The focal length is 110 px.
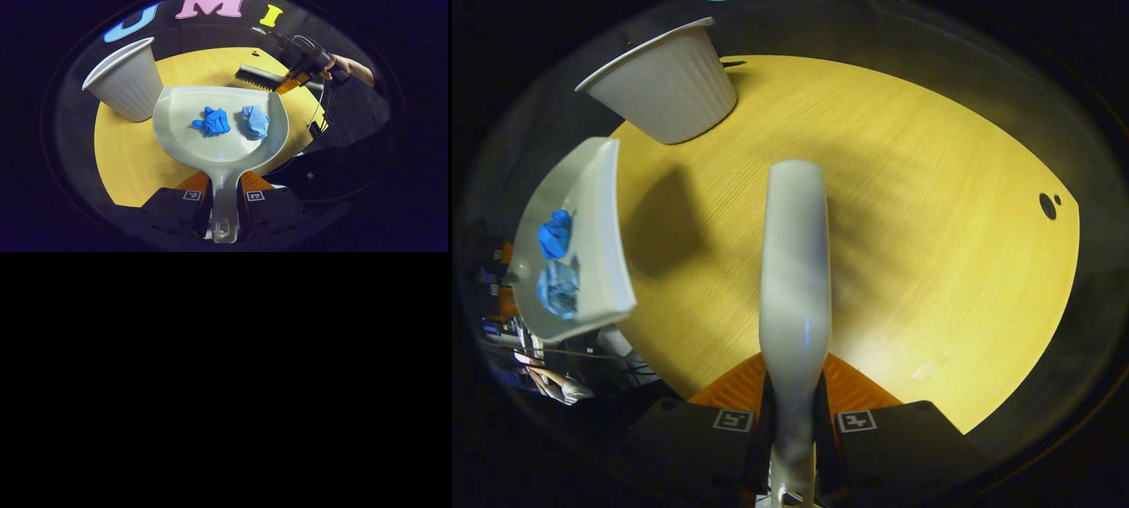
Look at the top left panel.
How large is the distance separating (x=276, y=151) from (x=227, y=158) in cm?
6.6

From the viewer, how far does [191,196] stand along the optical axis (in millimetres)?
70

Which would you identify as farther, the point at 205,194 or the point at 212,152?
the point at 212,152

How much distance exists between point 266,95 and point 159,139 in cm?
18.8

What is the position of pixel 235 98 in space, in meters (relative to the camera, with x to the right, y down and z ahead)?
(0.019, -0.055, 0.176)

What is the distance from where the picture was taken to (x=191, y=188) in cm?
8.8

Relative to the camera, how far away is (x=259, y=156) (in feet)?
0.46

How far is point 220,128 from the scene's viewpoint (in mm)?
152

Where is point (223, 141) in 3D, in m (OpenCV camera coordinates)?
(0.000, 0.021, 0.157)

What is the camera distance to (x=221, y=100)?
175 millimetres

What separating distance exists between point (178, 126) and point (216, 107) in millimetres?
66

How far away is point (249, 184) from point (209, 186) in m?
0.04

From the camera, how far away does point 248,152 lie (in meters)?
0.15

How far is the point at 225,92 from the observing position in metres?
0.17

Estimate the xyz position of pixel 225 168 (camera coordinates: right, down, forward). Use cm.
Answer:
(0.3, 5.5, 12.5)

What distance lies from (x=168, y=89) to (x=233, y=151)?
0.16 meters

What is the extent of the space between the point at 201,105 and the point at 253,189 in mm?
149

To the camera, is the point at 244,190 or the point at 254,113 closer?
the point at 244,190

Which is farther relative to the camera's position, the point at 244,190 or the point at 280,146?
the point at 280,146

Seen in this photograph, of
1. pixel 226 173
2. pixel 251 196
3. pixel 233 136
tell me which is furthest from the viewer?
pixel 233 136

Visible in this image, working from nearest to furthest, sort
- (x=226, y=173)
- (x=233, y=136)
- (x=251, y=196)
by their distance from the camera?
1. (x=251, y=196)
2. (x=226, y=173)
3. (x=233, y=136)

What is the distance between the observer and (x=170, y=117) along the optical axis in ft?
0.53

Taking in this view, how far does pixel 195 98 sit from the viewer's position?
0.17 meters
